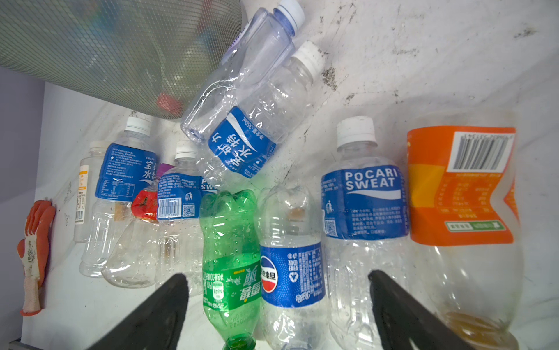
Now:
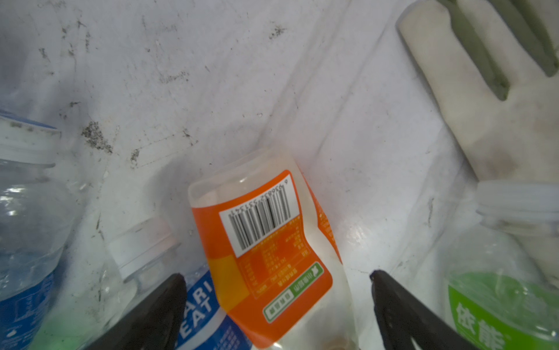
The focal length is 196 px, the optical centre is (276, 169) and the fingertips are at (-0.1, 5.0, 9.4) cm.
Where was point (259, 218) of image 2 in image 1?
[478, 152]
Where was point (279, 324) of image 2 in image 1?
[455, 237]
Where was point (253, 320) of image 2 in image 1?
[436, 223]
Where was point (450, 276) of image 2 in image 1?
out of view
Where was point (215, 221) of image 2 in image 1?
[446, 137]
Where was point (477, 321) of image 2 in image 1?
out of view
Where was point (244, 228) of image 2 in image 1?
[465, 153]
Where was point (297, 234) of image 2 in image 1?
[486, 191]
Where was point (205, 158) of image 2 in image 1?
[404, 115]
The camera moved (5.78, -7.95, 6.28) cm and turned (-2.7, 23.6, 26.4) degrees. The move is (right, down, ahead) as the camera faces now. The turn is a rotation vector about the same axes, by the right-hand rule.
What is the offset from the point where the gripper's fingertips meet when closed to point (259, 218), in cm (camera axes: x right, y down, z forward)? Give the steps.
In image 1: (478, 152)
Lens distortion: small
Without the rotation = (478, 152) rotated by (2.7, -23.6, -26.4) degrees = (338, 95)
Shift in y = 95 - 218 = -123 px
Pixels from centre = 95 - 169 = -74 px
Depth = (focal length × move down - pixels from centre × move ahead) / shift = (196 × (-7.95) - (-74) × 6.28) / (-123) = (-1558.2 - (-464.72)) / (-123) = -1093.48 / (-123) = 8.9 cm
Right of the camera = (x - centre x) × depth / focal length = (259 - 276) × 8.9 / 196 = -0.8 cm
Down from the camera = (y - centre y) × depth / focal length = (218 - 169) × 8.9 / 196 = 2.2 cm
Offset = (right, down, depth) - fingertips = (-0.8, 2.2, 8.9) - (-0.1, 5.0, 9.4) = (-0.7, -2.8, -0.5) cm
Between the fingers? no
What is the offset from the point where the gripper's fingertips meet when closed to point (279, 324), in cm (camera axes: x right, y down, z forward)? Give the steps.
In image 1: (455, 237)
Lens distortion: small
Without the rotation = (455, 237) rotated by (2.7, -23.6, -26.4) degrees = (350, 162)
Shift in y = 162 - 324 = -162 px
Pixels from centre = 162 - 169 = -7 px
Depth = (focal length × move down - pixels from centre × move ahead) / shift = (196 × (-7.95) - (-7) × 6.28) / (-162) = (-1558.2 - (-43.96)) / (-162) = -1514.24 / (-162) = 9.3 cm
Right of the camera ≈ 0.1 cm
Down from the camera ≈ 6.8 cm
Offset = (right, down, depth) - fingertips = (0.1, 6.8, 9.3) - (-0.1, 5.0, 9.4) = (0.2, 1.8, -0.1) cm
Between the fingers? maybe
